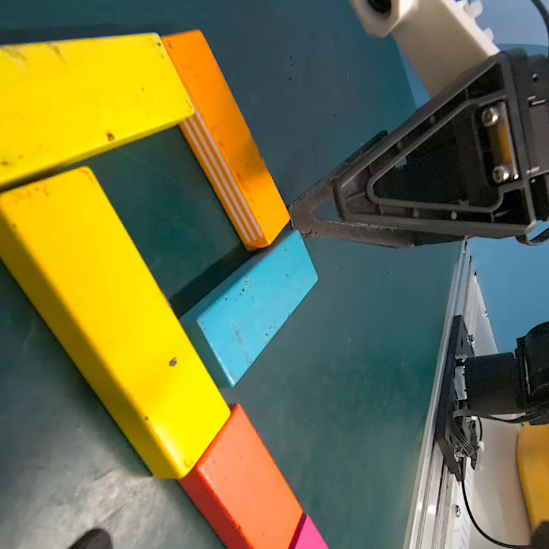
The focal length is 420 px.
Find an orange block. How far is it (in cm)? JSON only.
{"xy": [236, 487], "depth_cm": 15.0}
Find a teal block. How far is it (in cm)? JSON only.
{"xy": [232, 324], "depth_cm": 16.1}
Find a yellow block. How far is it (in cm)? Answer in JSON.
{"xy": [54, 231], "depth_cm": 10.9}
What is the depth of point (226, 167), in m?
0.174
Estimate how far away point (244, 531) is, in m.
0.150
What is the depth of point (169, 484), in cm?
14.1
